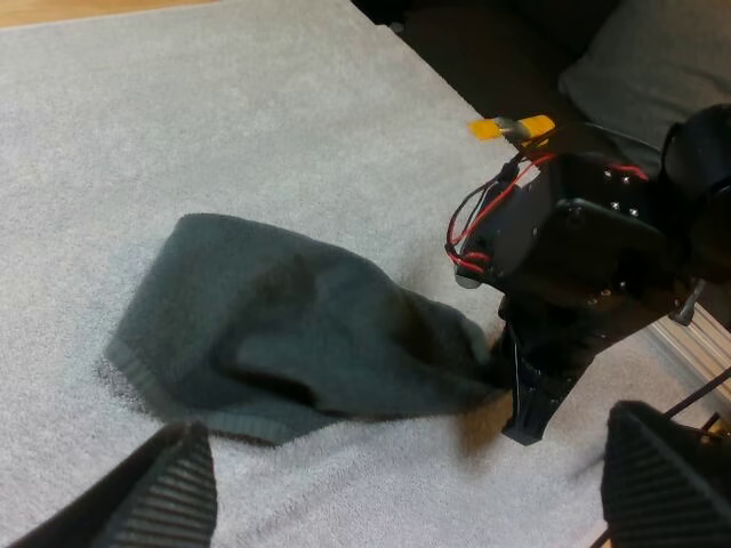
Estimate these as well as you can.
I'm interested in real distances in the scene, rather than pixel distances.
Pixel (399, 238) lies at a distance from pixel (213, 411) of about 10 inches.
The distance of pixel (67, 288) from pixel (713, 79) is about 43 inches.
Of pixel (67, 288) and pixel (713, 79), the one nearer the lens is pixel (67, 288).
